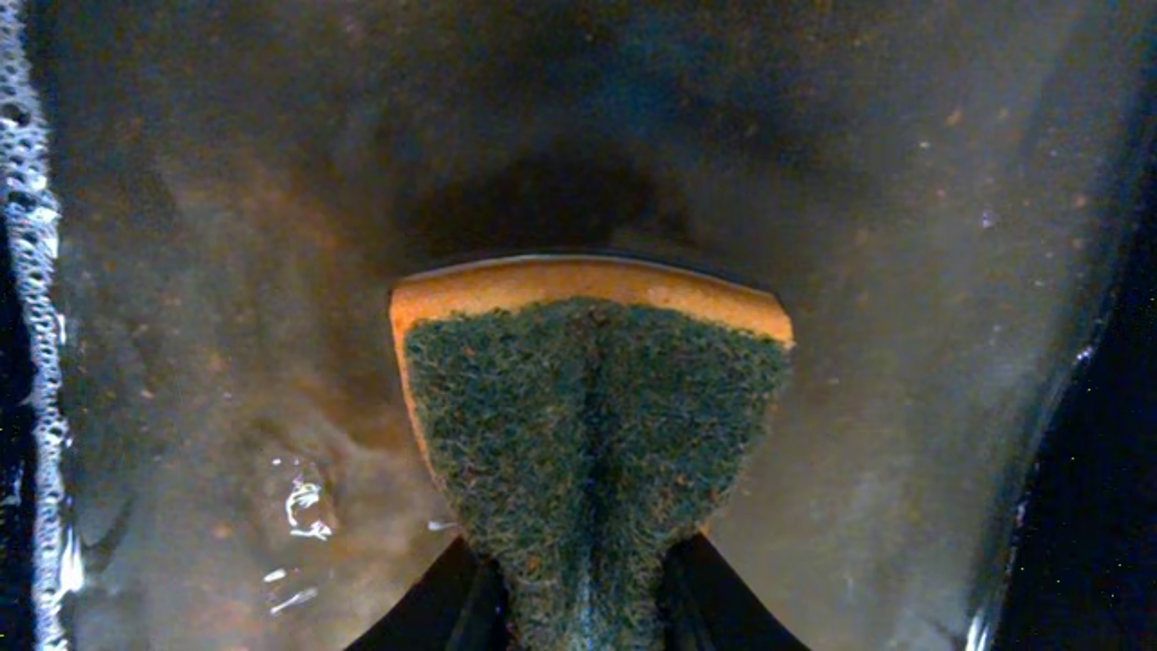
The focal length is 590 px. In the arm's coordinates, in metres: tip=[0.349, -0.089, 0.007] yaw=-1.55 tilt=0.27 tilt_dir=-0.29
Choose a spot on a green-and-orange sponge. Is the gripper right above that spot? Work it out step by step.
Green-and-orange sponge: at (597, 434)
Spot straight below the gripper: (578, 534)
Error right in the image ≈ 0.001 m
Error up in the image ≈ 0.023 m
Image right, in the arm's axes = (cos(yaw), sin(yaw)) = (cos(-1.55), sin(-1.55)) = (0.021, -1.000)
Image up, in the arm's axes = (-sin(yaw), cos(yaw)) = (1.000, 0.021)
Move = error right * image right + error up * image up = 0.001 * (0.021, -1.000) + 0.023 * (1.000, 0.021) = (0.023, -0.001) m
New position = tip + move = (0.349, -0.089) + (0.023, -0.001) = (0.372, -0.090) m
Distance to move = sqrt(0.023^2 + (-0.001)^2) = 0.023 m
Lined up (within 0.02 m)? 0.023 >= 0.02, so no
